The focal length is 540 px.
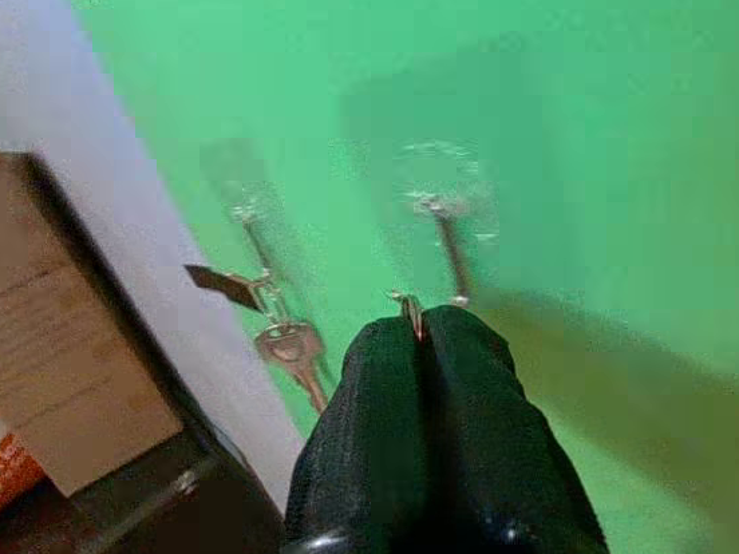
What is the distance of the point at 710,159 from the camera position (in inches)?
2.63

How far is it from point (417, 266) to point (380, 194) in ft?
0.061

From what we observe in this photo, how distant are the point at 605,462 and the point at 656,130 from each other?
7.0 centimetres

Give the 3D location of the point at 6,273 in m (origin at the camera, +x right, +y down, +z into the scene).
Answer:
(-0.387, -0.003, 0.570)

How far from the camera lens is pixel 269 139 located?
0.495 ft

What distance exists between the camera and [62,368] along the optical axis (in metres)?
0.603

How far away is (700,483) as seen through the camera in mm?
94

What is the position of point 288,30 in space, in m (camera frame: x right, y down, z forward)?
(-0.018, -0.054, 0.118)

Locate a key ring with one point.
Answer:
[407, 307]

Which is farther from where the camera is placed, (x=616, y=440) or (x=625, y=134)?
(x=616, y=440)

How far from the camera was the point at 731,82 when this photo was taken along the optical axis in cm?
6.1

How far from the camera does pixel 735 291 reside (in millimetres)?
73

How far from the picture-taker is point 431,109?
98mm

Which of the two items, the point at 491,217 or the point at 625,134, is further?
the point at 491,217

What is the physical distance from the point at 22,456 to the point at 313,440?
29.25 inches

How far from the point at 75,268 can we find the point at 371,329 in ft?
1.943

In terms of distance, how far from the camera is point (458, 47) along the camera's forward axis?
8.6 cm
